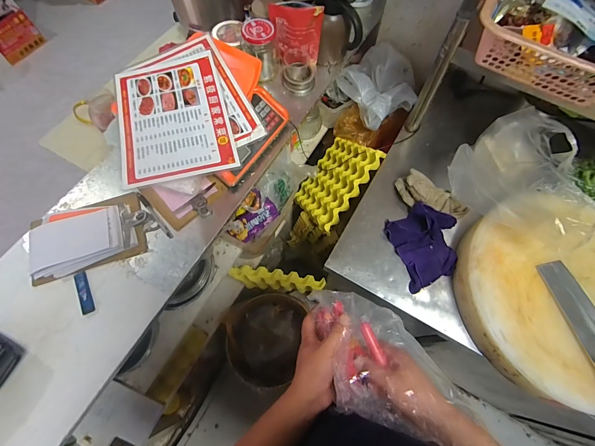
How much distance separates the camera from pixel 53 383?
580mm

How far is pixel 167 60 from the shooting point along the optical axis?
695 mm

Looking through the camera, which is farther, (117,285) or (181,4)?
(181,4)

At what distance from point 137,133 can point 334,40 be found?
1.859 feet

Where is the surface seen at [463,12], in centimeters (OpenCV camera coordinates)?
(31.8, -40.2, 56.7)

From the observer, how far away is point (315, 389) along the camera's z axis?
466 mm

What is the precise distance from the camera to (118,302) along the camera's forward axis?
63.2cm

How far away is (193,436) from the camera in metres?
1.325

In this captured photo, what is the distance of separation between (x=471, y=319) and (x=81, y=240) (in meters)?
0.845

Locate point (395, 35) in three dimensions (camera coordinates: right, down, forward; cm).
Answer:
(33.2, -63.6, 102.2)

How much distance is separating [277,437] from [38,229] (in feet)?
2.034

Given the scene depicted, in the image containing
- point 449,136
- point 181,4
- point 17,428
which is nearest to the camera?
point 17,428

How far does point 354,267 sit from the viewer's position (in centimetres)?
77.2

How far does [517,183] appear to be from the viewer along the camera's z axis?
0.669m

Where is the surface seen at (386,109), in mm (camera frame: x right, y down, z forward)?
(274, -349, 932)

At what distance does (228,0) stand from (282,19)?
656 mm

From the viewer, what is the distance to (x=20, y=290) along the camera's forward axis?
63.0cm

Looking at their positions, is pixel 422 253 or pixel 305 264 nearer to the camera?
pixel 422 253

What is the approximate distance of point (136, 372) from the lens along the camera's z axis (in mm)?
844

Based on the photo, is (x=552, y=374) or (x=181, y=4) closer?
(x=552, y=374)

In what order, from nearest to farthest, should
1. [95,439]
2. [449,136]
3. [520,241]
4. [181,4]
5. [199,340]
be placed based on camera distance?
[520,241] → [95,439] → [449,136] → [199,340] → [181,4]

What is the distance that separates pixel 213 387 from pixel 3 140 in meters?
2.167

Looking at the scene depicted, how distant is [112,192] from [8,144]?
2108 millimetres
